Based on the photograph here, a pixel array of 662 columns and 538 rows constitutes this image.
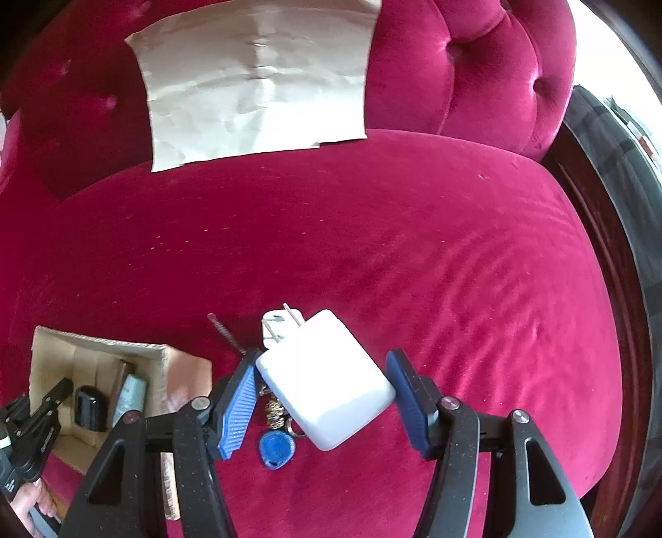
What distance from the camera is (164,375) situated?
0.389ft

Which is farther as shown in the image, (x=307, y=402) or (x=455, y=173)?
(x=455, y=173)

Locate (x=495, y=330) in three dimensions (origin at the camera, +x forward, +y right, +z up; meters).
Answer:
(0.196, 0.155, -0.041)

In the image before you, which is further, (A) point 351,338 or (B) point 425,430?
(A) point 351,338

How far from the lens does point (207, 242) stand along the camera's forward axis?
0.228 metres

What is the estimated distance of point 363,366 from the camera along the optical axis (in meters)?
0.100

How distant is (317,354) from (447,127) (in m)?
0.393

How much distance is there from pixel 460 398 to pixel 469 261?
0.420 ft

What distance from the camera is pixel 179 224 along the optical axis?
23.8 cm

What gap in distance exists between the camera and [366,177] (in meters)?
0.257

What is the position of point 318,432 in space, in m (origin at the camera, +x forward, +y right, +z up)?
(0.090, -0.004, -0.058)

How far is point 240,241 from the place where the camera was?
0.228 metres

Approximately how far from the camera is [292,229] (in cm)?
23.2

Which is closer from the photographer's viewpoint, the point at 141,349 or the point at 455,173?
the point at 141,349

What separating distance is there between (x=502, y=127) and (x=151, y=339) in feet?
1.839

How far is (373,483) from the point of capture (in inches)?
5.97

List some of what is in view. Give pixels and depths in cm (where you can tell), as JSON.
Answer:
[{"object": "box", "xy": [54, 352]}, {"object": "tufted backrest", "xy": [488, 70]}, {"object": "white power adapter", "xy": [327, 379], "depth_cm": 9.8}, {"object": "thin twisted rod", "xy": [226, 333], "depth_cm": 19.6}, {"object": "blue key fob", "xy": [276, 449], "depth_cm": 16.1}]

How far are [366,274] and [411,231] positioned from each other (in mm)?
65
